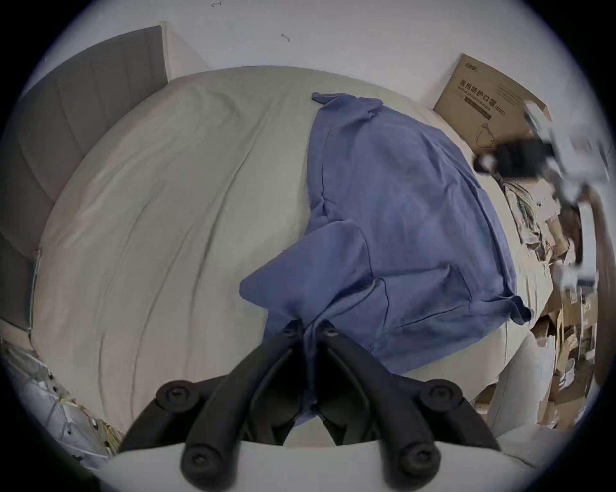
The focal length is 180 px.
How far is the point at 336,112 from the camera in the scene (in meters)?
0.30

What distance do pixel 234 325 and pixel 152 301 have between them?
0.270 ft

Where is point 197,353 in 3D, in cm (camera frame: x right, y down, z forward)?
(-9.0, 8.7, 11.4)

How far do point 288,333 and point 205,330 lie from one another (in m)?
0.08

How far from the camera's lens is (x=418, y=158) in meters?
0.29

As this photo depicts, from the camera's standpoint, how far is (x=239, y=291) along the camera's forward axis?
0.467ft

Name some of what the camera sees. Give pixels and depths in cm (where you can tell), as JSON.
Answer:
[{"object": "shirt", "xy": [399, 200], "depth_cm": 22.2}, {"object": "cardboard box", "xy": [483, 100]}]

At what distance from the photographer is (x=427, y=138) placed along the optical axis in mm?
356

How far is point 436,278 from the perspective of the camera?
16.9 centimetres

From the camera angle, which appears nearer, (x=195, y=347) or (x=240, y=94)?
(x=195, y=347)

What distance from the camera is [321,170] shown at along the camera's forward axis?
0.22m

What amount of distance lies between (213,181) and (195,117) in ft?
0.73

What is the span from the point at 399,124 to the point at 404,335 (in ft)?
1.56

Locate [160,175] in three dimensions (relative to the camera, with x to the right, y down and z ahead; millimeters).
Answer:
(-198, -96, 180)

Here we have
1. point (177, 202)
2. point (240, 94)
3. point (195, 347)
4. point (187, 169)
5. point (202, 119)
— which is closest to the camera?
point (195, 347)

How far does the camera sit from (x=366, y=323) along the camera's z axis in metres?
0.14

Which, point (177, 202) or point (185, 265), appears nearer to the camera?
point (185, 265)

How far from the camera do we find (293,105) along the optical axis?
31.3cm
